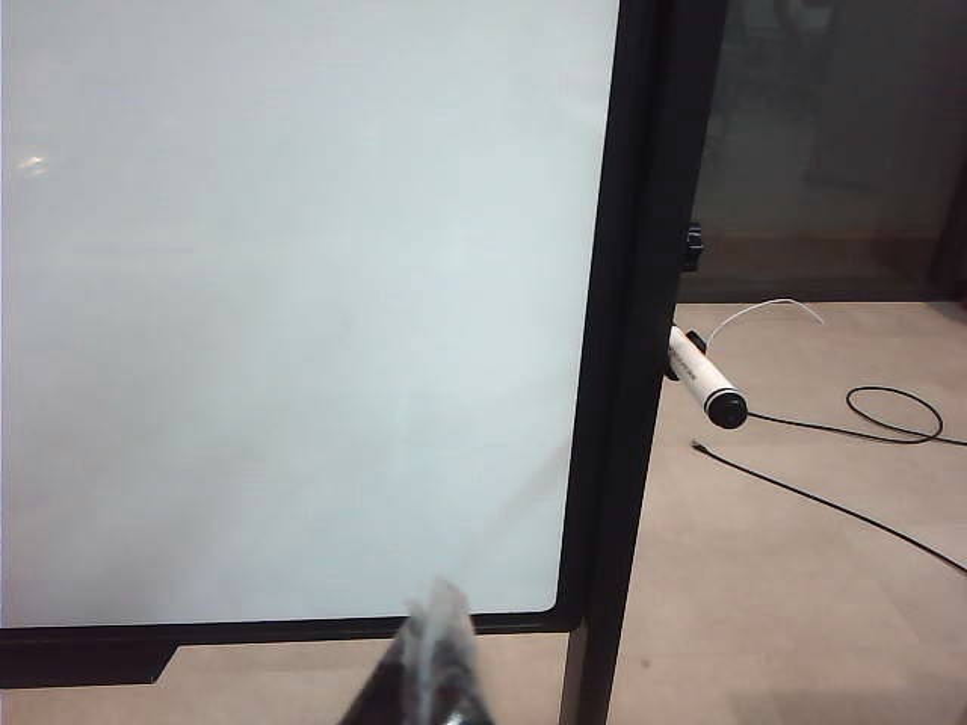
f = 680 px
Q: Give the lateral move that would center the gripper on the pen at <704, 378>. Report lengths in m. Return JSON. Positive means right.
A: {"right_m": 0.092}
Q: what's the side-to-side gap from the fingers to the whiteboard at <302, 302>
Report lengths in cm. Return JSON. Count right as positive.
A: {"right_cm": -7.8}
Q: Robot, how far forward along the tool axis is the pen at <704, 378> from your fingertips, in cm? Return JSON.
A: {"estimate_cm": 17.4}
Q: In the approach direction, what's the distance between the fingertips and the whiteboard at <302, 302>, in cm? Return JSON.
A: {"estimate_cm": 20.6}
